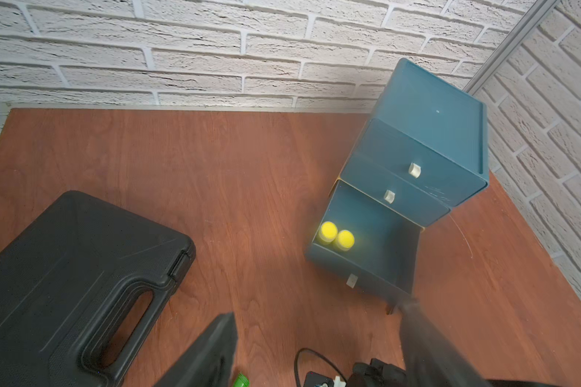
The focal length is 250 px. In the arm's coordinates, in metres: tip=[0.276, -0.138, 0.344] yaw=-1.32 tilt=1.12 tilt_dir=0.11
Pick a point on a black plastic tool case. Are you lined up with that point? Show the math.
Black plastic tool case: at (57, 292)
Where the gripper would land if lowered vertically: (256, 357)
Gap right in the picture ≈ -0.241 m
Gap up in the picture ≈ 0.055 m
Picture right, in the arm's axes = (cos(yaw), sin(yaw)) = (cos(-1.32), sin(-1.32)) = (0.248, -0.969)
Picture up, in the arm's axes = (-sin(yaw), cos(yaw)) = (0.969, 0.248)
Move = gap right × picture right + gap up × picture up = -0.241 × (0.248, -0.969) + 0.055 × (0.969, 0.248) = (-0.006, 0.247) m
Goal = tip + move = (0.276, -0.138) + (-0.006, 0.247) = (0.270, 0.109) m
Length of the move = √((-0.006)² + 0.247²) = 0.247 m
Lined up (within 0.02 m)? 0.247 ≥ 0.02, so no
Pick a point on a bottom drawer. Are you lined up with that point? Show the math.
Bottom drawer: at (381, 260)
Where the gripper would land if lowered vertically: (256, 357)
Gap right in the picture ≈ 0.216 m
Gap up in the picture ≈ 0.148 m
Picture right, in the arm's axes = (cos(yaw), sin(yaw)) = (cos(-1.32), sin(-1.32)) = (0.248, -0.969)
Picture up, in the arm's axes = (-sin(yaw), cos(yaw)) = (0.969, 0.248)
Move = gap right × picture right + gap up × picture up = 0.216 × (0.248, -0.969) + 0.148 × (0.969, 0.248) = (0.197, -0.173) m
Goal = tip + move = (0.276, -0.138) + (0.197, -0.173) = (0.473, -0.311) m
Length of the move = √(0.197² + (-0.173)²) = 0.262 m
Lined up (within 0.02 m)? 0.262 ≥ 0.02, so no
